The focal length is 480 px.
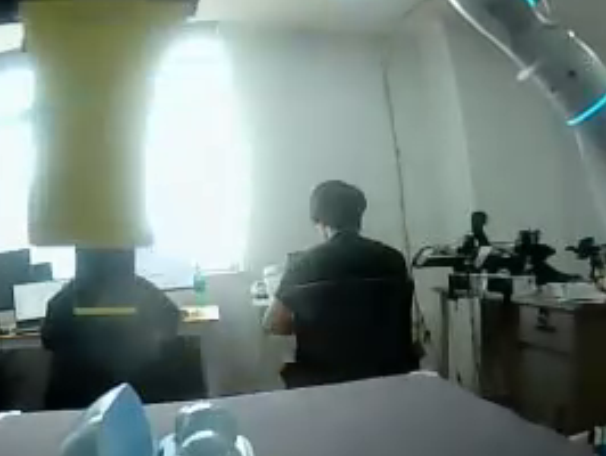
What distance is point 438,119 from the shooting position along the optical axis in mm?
3005

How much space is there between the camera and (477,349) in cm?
219.8

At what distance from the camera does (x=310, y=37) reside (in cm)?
305.3

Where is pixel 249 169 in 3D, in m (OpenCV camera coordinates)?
(-0.313, -0.355, 2.892)

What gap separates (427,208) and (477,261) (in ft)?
3.731

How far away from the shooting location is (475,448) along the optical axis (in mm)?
426

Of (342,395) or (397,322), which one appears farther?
(397,322)

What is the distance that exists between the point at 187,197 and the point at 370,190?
1127 millimetres

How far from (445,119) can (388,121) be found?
1.253 feet

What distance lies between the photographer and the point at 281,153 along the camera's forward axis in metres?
2.938

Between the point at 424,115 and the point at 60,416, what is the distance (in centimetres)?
297.9

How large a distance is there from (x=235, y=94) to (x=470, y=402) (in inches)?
104.04

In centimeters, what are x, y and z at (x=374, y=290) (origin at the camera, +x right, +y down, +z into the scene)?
(25.8, 21.5, 169.5)

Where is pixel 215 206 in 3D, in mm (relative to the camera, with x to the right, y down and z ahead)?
(-515, -133, 2829)

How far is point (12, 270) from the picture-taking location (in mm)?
2281

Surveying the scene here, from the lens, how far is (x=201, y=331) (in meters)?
1.945

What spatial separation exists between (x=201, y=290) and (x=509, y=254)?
5.063ft

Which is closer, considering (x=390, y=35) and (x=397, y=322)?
(x=397, y=322)

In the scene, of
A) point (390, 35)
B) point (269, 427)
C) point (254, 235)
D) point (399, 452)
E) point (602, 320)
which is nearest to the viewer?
point (399, 452)

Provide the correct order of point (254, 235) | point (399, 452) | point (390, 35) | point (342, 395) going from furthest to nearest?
point (390, 35) > point (254, 235) > point (342, 395) > point (399, 452)

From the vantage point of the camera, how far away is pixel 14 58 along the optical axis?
8.875ft

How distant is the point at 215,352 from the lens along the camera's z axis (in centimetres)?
248.7
